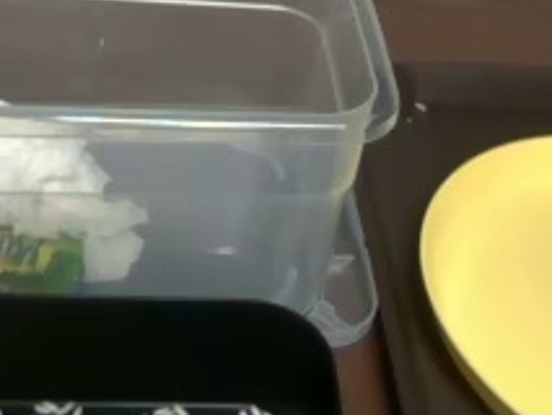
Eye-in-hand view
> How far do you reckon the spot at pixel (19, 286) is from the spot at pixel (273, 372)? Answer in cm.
8.8 cm or so.
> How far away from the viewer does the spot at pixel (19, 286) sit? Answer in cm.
27.7 cm or so.
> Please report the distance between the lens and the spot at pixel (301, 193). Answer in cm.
26.2 cm, roughly.
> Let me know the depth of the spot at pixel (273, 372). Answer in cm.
Close to 26.9 cm.
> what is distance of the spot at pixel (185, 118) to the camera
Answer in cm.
Somewhere near 23.4 cm.
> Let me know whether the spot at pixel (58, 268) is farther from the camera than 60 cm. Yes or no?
no
